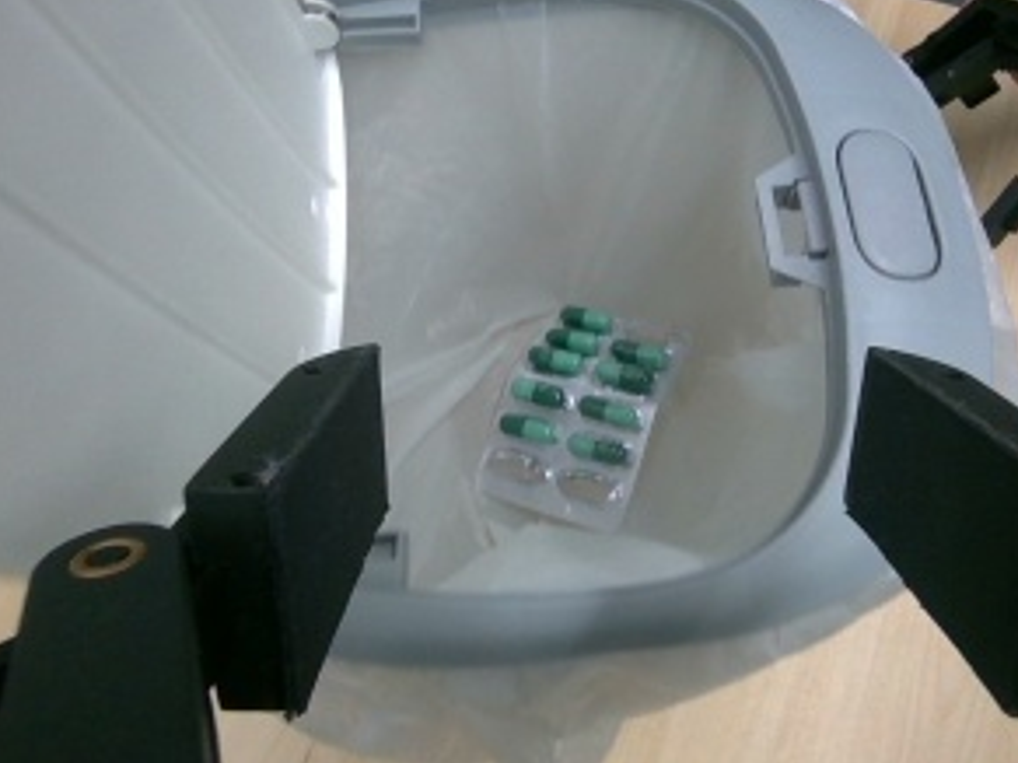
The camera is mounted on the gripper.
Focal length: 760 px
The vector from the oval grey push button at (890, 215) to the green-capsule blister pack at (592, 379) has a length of 12.0cm.
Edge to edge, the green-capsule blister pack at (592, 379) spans 5.5cm.
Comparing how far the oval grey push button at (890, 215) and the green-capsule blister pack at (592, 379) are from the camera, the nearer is the oval grey push button.
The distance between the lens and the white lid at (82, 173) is 12.0cm.
